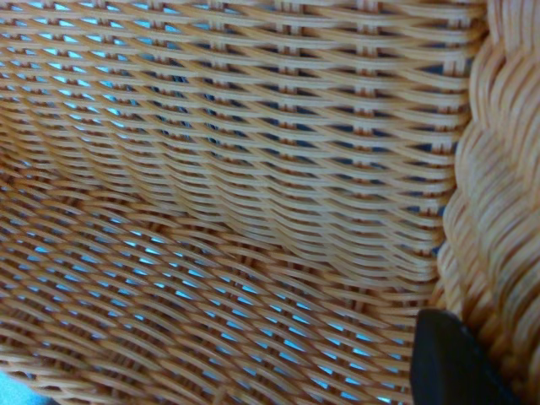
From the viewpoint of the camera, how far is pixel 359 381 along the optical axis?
0.679 feet

